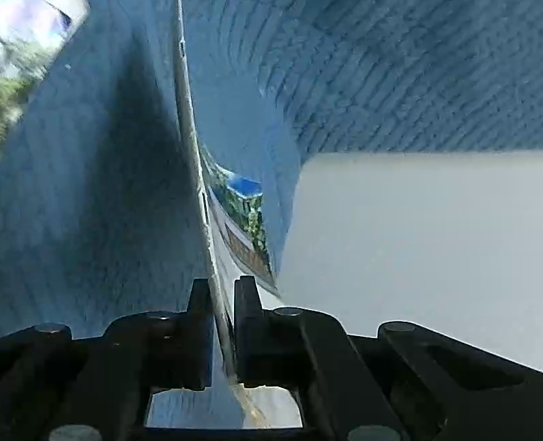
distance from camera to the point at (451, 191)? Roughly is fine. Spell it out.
Fifty-six centimetres
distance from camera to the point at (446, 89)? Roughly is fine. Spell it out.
Forty-two centimetres
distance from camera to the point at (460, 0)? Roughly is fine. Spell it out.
Thirty-two centimetres
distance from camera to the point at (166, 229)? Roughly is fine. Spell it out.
Twenty-eight centimetres
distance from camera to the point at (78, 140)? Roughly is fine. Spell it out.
Twenty-one centimetres
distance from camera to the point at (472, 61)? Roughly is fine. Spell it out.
Thirty-seven centimetres
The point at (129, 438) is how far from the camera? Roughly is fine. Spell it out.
Six centimetres
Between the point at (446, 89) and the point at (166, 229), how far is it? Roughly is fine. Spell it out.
Twenty-eight centimetres
